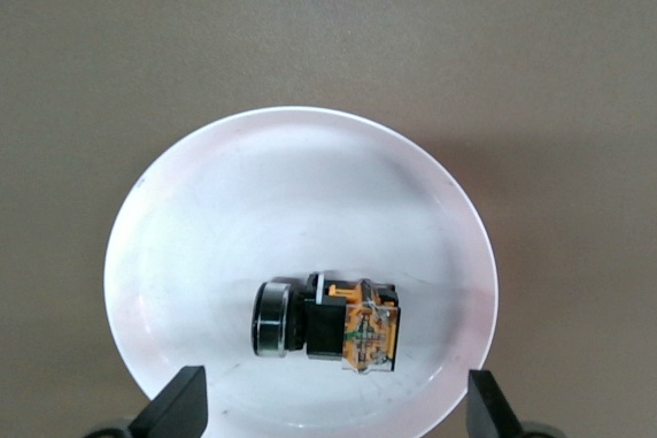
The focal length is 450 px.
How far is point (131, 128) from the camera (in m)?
0.207
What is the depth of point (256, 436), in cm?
23.6
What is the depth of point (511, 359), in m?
0.236
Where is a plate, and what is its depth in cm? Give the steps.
Location: (277, 192)
Opposite edges: (105, 287), (496, 287)
Size in the image = 496 - 105 = 391 px
True size ≈ 18.2 cm
Depth = focal length × true size / size in the image = 450 × 18.2 / 391 = 20.9 cm
